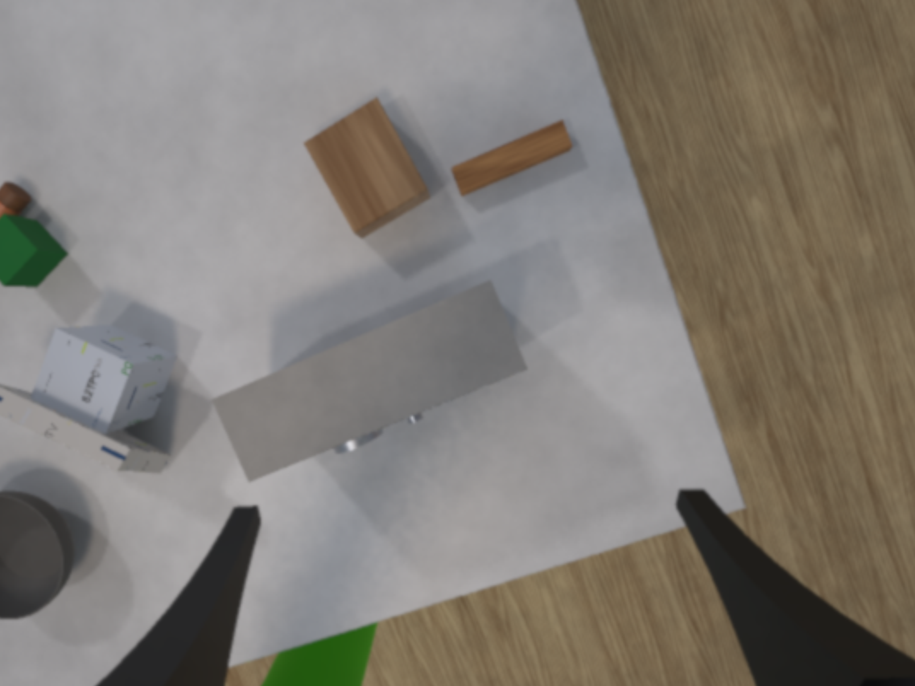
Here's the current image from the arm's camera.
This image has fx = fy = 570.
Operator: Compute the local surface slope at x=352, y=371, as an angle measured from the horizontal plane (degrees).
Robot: 0
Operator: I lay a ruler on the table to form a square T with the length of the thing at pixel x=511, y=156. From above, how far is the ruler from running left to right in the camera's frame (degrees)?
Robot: 68
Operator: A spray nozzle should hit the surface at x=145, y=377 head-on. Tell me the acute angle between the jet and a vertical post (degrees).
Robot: 90
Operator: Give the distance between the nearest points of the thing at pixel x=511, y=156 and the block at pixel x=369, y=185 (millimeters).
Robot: 19
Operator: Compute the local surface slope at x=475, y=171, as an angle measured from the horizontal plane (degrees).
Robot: 0
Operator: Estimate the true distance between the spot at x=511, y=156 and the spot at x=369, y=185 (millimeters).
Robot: 93
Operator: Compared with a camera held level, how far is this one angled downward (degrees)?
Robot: 86
